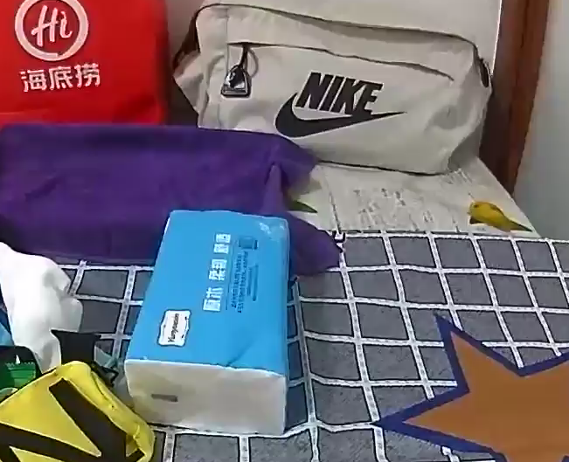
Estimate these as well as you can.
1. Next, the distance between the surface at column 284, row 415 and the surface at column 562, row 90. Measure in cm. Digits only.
62.8
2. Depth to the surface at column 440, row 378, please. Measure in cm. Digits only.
35.2
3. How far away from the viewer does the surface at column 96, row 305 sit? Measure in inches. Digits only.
15.0
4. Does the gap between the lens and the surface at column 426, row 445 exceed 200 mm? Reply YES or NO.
YES
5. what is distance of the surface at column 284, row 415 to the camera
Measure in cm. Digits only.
29.1
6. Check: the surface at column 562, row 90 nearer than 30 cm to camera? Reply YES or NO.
NO
